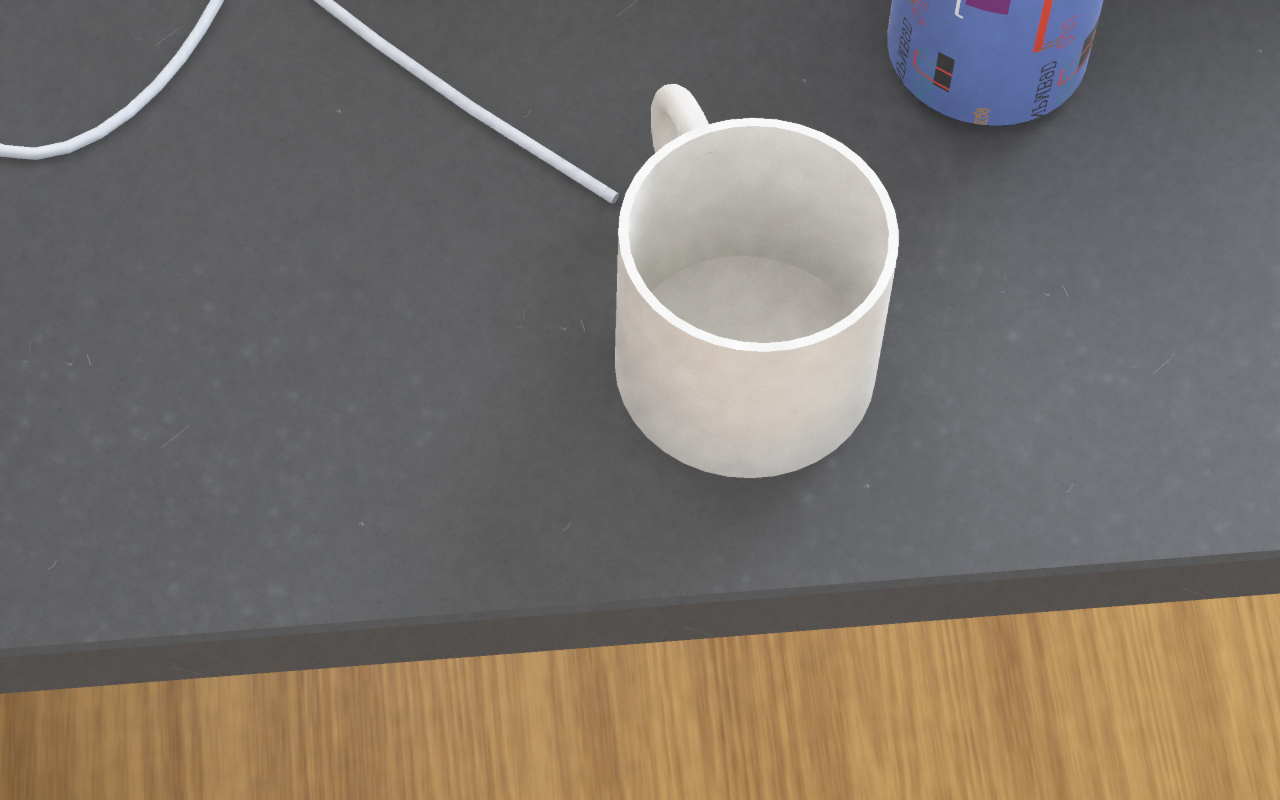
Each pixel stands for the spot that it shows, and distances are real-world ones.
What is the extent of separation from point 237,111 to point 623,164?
13.5 centimetres

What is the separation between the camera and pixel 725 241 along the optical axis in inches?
38.56

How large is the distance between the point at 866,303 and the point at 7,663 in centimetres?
29.0

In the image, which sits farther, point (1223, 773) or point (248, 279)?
point (1223, 773)

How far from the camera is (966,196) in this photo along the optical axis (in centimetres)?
100.7

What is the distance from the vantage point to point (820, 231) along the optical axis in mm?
961

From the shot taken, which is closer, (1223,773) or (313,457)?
(313,457)

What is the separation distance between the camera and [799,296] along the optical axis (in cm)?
98.0

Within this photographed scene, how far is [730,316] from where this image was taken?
97.5 centimetres

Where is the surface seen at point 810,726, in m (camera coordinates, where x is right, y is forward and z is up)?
(0.108, 1.863, -0.207)

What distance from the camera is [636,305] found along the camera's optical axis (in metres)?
0.900

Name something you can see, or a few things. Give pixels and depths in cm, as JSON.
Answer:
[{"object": "mug", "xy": [755, 274], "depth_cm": 98.4}]

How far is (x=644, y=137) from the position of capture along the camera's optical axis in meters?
1.017

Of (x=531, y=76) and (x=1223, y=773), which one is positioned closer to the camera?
(x=531, y=76)

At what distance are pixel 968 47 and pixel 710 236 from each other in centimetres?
10.7

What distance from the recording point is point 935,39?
0.988 meters

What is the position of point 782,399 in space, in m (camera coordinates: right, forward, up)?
(0.044, 0.907, 0.000)

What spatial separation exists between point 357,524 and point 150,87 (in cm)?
18.6
